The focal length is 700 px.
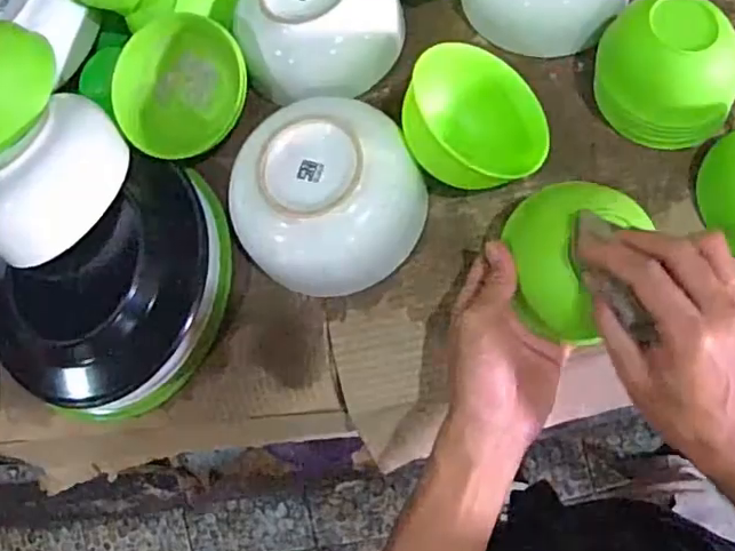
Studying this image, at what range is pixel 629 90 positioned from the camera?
0.469 metres

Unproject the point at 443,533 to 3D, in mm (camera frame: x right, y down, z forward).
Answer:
(42, 159, 410)

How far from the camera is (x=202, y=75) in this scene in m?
0.576

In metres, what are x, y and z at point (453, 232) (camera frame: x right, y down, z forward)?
(0.063, -0.031, 0.509)

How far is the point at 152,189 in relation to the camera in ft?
1.719

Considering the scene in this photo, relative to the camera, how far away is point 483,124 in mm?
510

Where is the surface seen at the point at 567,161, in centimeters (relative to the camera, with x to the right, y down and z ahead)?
(14.9, -8.6, 50.8)

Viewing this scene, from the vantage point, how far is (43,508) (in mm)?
1517

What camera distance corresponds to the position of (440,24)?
1.829 feet

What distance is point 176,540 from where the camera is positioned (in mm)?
1468

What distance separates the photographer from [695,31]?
423mm

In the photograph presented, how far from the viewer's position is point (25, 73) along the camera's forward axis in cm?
47.3
